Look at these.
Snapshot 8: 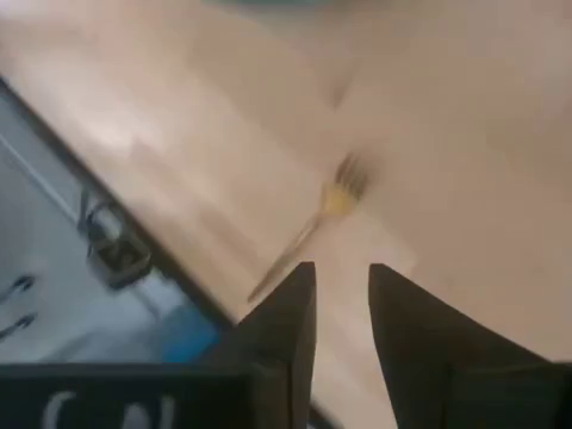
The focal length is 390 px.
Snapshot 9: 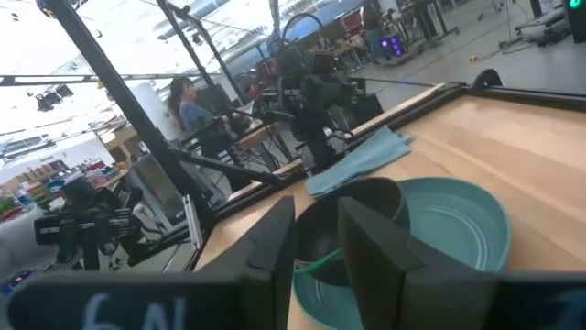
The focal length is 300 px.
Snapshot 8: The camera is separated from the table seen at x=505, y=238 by 0.200m.
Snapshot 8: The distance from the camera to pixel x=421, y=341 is 0.072m.
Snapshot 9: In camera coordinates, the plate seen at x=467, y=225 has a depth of 0.332m.
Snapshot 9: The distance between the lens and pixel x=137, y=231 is 0.821m.
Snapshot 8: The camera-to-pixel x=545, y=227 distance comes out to 0.187m.
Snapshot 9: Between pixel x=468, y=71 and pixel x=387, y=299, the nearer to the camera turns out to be pixel x=387, y=299.
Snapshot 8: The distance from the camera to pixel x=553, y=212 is 0.182m.
